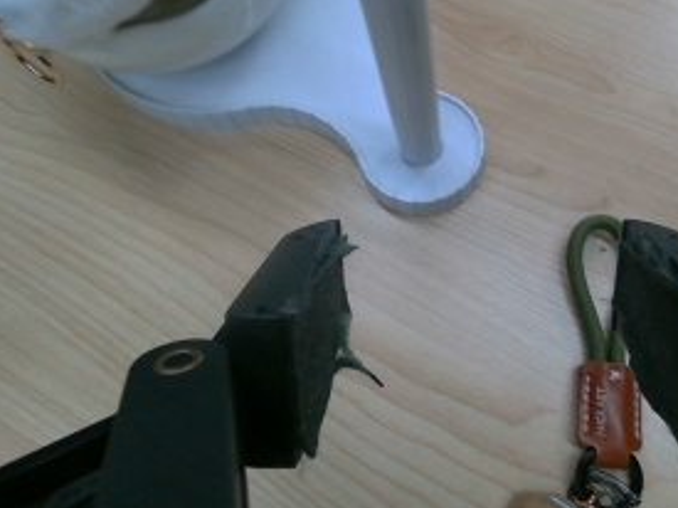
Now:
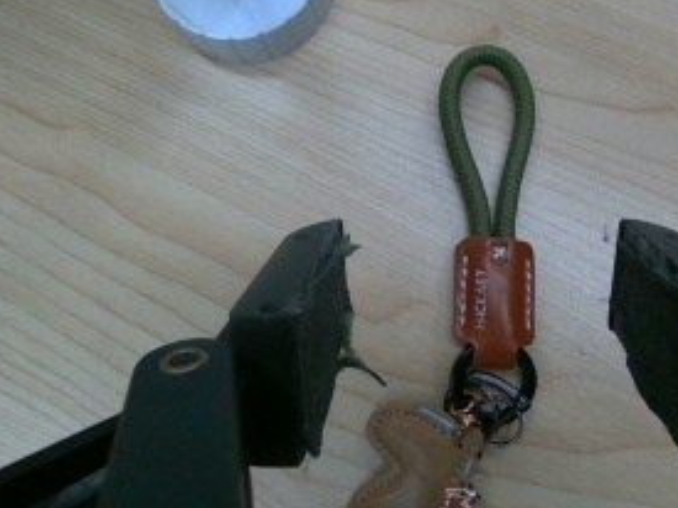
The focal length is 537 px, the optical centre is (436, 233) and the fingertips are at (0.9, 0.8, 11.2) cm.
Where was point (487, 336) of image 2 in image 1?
[606, 442]
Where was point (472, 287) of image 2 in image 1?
[593, 401]
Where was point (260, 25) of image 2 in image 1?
[436, 192]
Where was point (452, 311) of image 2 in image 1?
[575, 419]
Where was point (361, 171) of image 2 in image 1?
[503, 303]
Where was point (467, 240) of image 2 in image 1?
[587, 363]
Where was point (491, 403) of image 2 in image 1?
[609, 497]
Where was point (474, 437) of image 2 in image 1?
out of view
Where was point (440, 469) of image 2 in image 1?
out of view
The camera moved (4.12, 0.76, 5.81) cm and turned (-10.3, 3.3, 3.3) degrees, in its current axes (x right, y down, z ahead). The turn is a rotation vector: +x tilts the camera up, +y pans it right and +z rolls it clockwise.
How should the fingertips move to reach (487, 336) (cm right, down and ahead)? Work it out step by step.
Match in image 1: (606, 442)
Lens distortion: small
Without the rotation = (606, 442) rotated by (10.3, -3.3, -3.3) degrees = (573, 326)
Parallax in x = 573 - 487 = 86 px
Pixels from centre = 573 - 436 = 137 px
Depth = (focal length * move right - pixels from centre * move ahead) / parallax = (537 * 4.12 - 137 * 5.81) / 86 = (2212.44 - 795.97) / 86 = 1416.47 / 86 = 16.5 cm
Right of the camera = (x - centre x) * depth / focal length = (487 - 436) * 16.5 / 537 = 1.6 cm
Down from the camera = (y - centre y) * depth / focal length = (336 - 233) * 16.5 / 537 = 3.2 cm
Offset = (right, down, depth) - fingertips = (1.6, 3.2, 16.5) - (0.9, 0.8, 11.2) = (0.7, 2.4, 5.3) cm
Between the fingers? no
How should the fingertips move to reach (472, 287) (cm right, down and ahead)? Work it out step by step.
Match in image 1: (593, 401)
Lens distortion: small
Without the rotation = (593, 401) rotated by (10.3, -3.3, -3.3) degrees = (561, 290)
Parallax in x = 561 - 472 = 89 px
Pixels from centre = 561 - 436 = 125 px
Depth = (focal length * move right - pixels from centre * move ahead) / parallax = (537 * 4.12 - 125 * 5.81) / 89 = (2212.44 - 726.25) / 89 = 1486.19 / 89 = 16.7 cm
Right of the camera = (x - centre x) * depth / focal length = (472 - 436) * 16.7 / 537 = 1.1 cm
Down from the camera = (y - centre y) * depth / focal length = (287 - 233) * 16.7 / 537 = 1.7 cm
Offset = (right, down, depth) - fingertips = (1.1, 1.7, 16.7) - (0.9, 0.8, 11.2) = (0.2, 0.9, 5.5) cm
Between the fingers? no
